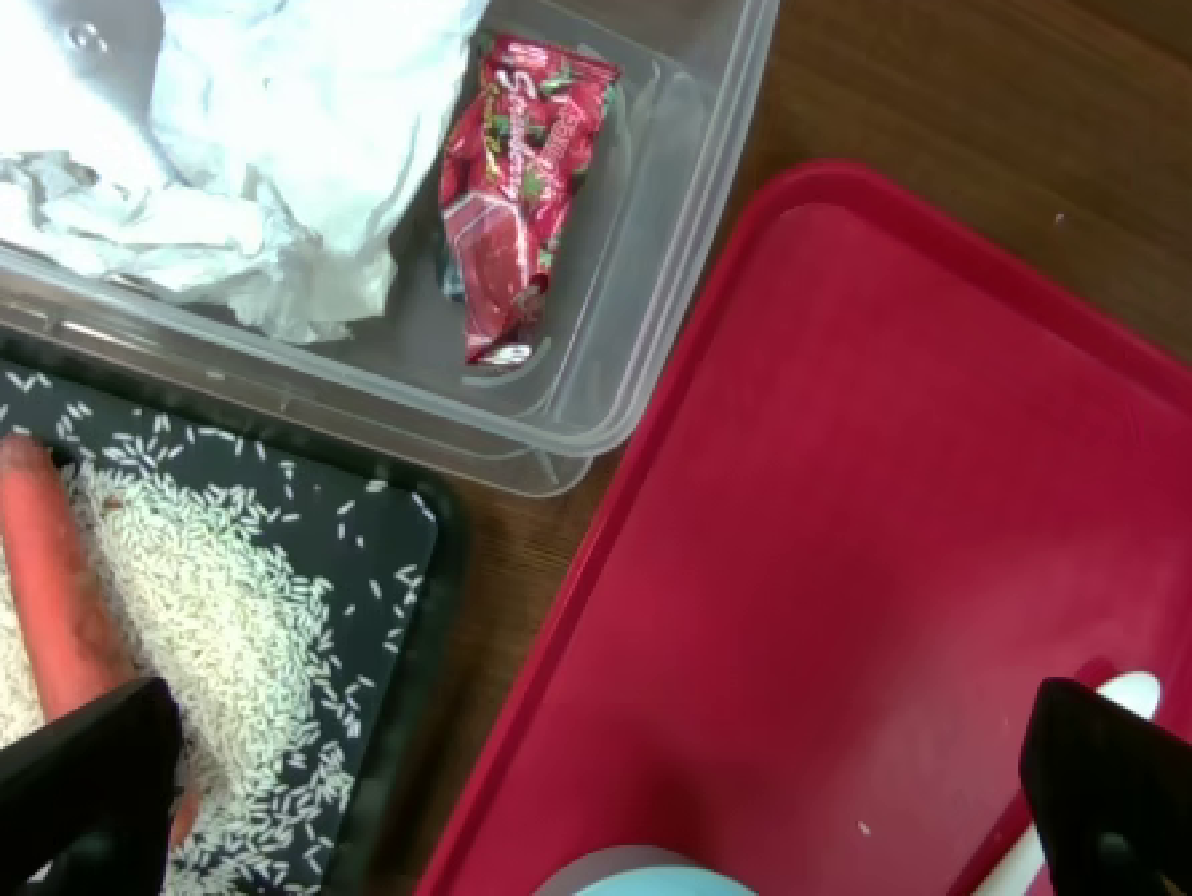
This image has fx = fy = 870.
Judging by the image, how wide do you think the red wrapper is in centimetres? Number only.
4.7

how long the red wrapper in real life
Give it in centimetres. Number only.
10.7

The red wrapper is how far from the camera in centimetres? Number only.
32.5

